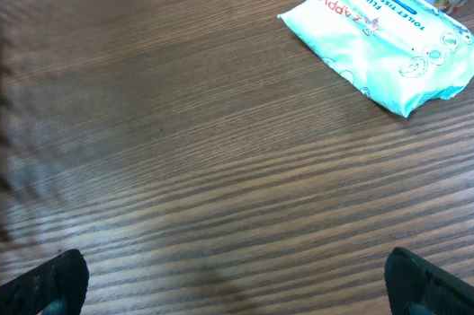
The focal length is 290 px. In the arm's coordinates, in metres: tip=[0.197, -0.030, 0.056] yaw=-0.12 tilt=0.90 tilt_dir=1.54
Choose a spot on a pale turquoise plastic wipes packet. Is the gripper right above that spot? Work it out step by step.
Pale turquoise plastic wipes packet: at (390, 48)
Spot straight below the gripper: (251, 278)
Offset right in the image ≈ 0.089 m
Offset up in the image ≈ 0.131 m
Image right, in the arm's axes = (cos(yaw), sin(yaw)) = (cos(-0.12), sin(-0.12)) = (0.993, -0.120)
Image up, in the arm's axes = (-sin(yaw), cos(yaw)) = (0.120, 0.993)
Move = offset right × image right + offset up × image up = 0.089 × (0.993, -0.120) + 0.131 × (0.120, 0.993) = (0.104, 0.119) m
New position = tip + move = (0.197, -0.030) + (0.104, 0.119) = (0.301, 0.089) m
Distance to move = √(0.104² + 0.119²) = 0.158 m
Lined up (within 0.02 m)? 0.158 ≥ 0.02, so no
